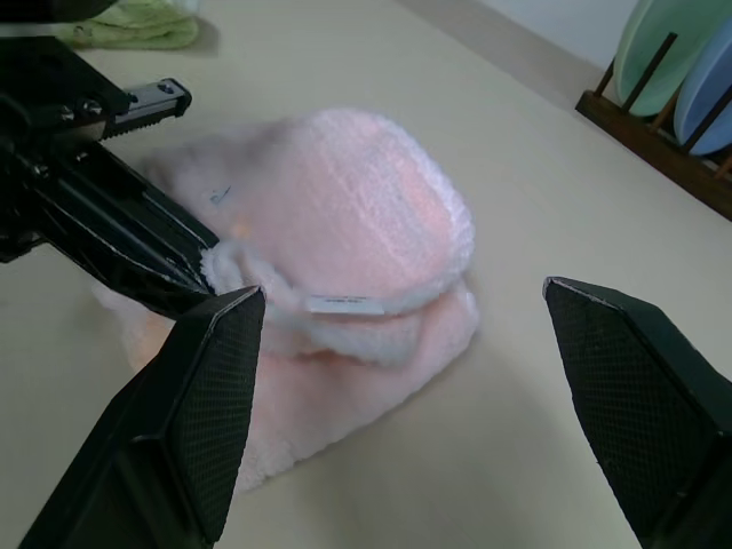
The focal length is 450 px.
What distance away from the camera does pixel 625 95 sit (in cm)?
43.1

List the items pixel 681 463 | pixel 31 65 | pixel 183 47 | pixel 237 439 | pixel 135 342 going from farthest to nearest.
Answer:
pixel 183 47 > pixel 135 342 > pixel 31 65 > pixel 237 439 > pixel 681 463

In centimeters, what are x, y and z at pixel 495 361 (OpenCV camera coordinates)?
(6.1, 3.9, 20.1)

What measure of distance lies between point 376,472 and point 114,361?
0.106m

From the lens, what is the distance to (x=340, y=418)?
0.561 ft

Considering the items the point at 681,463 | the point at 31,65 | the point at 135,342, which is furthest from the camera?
the point at 135,342

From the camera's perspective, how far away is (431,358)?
0.633 feet

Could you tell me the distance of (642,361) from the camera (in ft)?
0.225

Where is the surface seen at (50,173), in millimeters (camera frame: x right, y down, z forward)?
(-85, -28, 124)

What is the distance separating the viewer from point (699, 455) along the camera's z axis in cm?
5.8

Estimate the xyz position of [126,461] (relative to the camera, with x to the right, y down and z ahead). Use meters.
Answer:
(-0.029, 0.023, 0.055)

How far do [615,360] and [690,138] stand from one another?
414mm

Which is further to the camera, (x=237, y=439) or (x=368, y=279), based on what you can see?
(x=368, y=279)

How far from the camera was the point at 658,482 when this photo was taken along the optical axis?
0.065 m

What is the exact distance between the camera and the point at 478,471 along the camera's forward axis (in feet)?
0.548

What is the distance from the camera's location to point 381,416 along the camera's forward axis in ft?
0.574

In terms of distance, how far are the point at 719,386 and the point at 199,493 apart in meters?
0.075

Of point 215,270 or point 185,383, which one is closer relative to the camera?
point 185,383

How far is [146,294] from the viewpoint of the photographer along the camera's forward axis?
0.129m

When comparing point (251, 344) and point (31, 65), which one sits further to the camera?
point (31, 65)

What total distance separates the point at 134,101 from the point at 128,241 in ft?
0.217

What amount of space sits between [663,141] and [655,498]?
1.406 ft

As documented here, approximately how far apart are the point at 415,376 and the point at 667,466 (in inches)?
4.98
